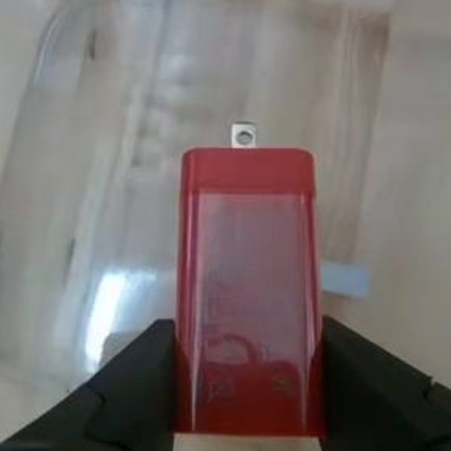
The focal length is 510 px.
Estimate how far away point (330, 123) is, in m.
0.177
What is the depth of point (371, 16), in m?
0.181
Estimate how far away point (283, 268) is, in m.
0.100
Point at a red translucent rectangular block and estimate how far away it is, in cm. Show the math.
Location: (249, 320)
Edges: (249, 435), (254, 148)
Size in the image = √((254 − 249)² + (435 − 148)²) = 287 px
True size ≈ 5.7 cm
Distance from the camera = focal length × true size / size in the image = 510 × 5.7 / 287 = 10.1 cm
